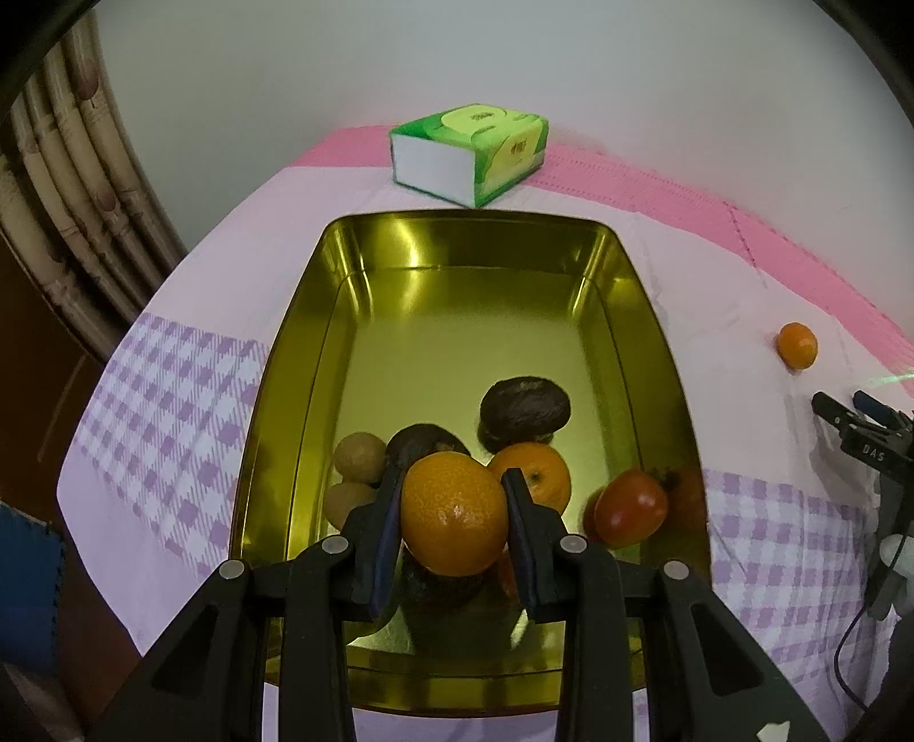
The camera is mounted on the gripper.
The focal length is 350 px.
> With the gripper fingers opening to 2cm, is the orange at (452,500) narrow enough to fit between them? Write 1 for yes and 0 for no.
0
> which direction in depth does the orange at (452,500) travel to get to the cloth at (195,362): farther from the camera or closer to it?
farther
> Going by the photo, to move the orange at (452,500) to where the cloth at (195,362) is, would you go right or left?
left
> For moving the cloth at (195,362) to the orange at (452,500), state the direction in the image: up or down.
down
